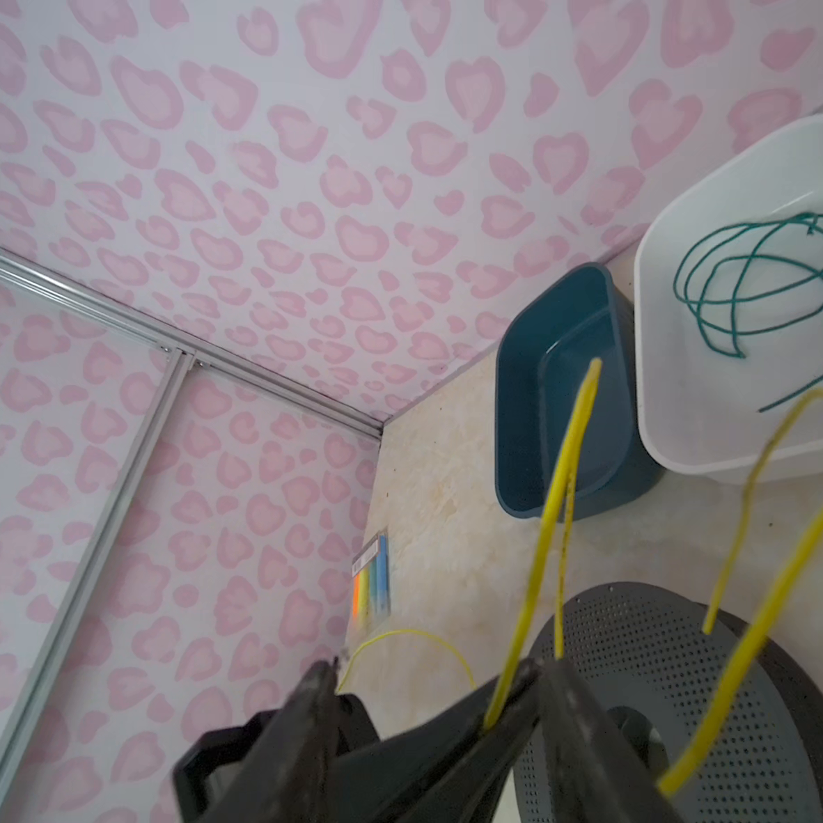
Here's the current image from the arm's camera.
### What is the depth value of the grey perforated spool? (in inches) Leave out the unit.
11.8

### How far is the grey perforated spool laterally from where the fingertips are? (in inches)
5.3 to the right

